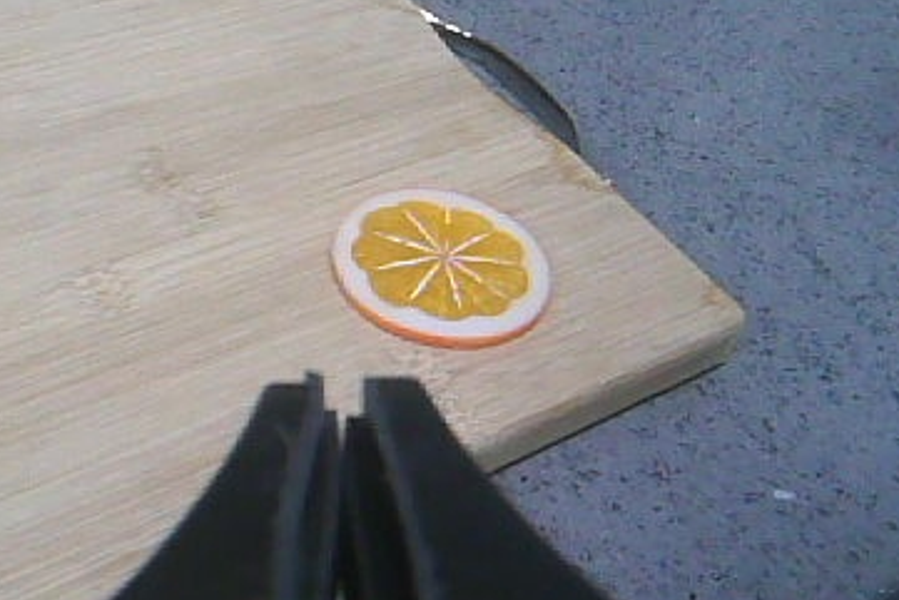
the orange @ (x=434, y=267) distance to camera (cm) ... 32.3
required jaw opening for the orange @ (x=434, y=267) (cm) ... 5.9
